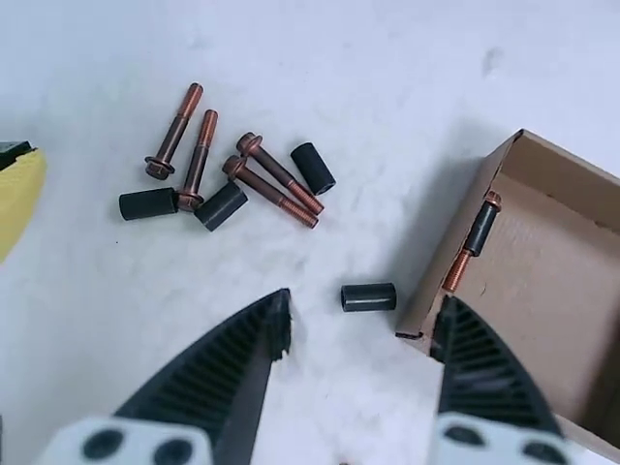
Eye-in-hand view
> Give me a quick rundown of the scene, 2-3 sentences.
Copper-colored bolts and short black cylinders are scattered on a white surface. An open cardboard box on the right has one bolt with a black sleeve on it inside. Dark gripper fingers come in from the bottom, and something yellow pokes in at the left edge.
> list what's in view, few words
bolts, black sleeves, open box, gripper fingers, yellow object
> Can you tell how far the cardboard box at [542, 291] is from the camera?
30.3cm.
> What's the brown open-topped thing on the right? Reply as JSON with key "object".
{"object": "cardboard box"}
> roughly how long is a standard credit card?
A standard credit card is about 8.6 cm long.
